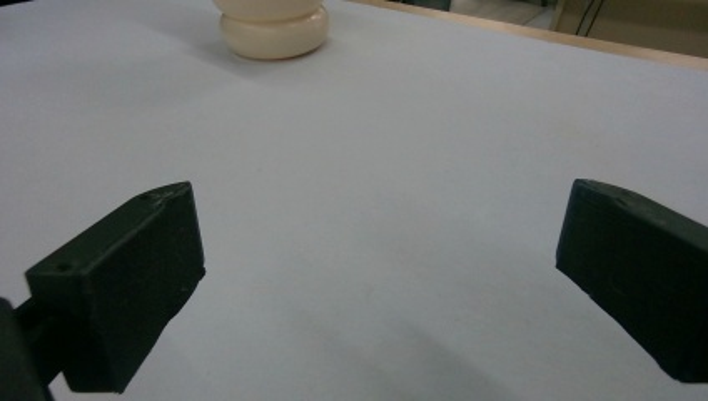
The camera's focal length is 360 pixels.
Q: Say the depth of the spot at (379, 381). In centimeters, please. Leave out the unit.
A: 12.2
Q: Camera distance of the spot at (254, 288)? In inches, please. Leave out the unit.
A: 6.0
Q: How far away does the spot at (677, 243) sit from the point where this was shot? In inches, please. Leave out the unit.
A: 2.5
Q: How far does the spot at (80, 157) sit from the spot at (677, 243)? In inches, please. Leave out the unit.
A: 10.9
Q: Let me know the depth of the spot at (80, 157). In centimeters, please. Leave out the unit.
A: 22.3
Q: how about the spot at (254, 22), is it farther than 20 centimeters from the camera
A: yes
